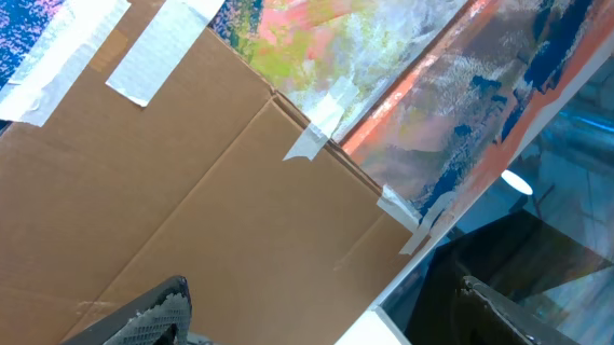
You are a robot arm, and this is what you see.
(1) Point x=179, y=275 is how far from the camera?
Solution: 57.1 centimetres.
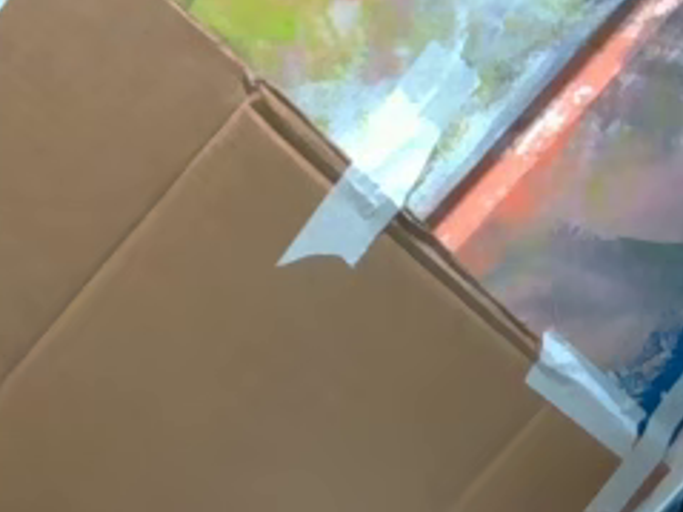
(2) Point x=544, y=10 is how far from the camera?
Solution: 57.2 centimetres.
